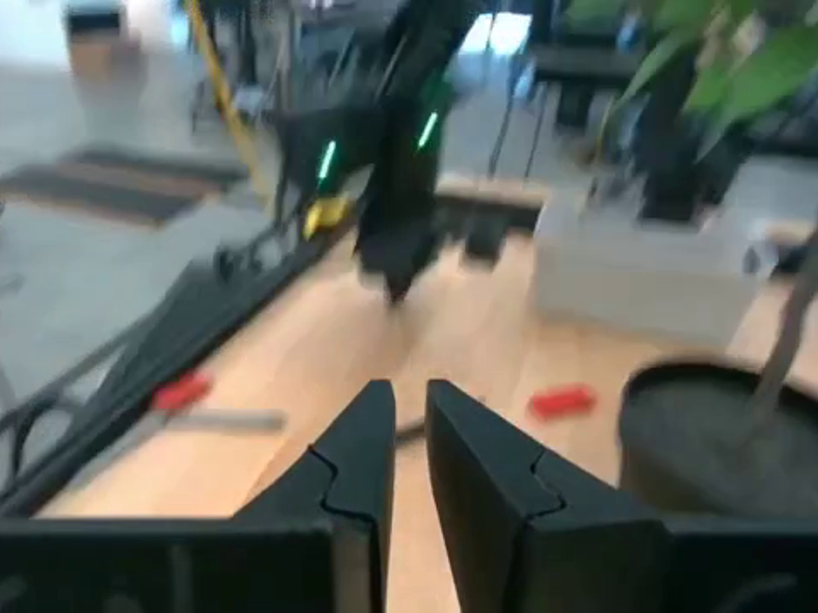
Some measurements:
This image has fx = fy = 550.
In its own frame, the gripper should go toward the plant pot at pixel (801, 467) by 208 millimeters to the right and 109 millimeters down.
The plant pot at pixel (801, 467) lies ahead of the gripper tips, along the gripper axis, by 132 millimeters.
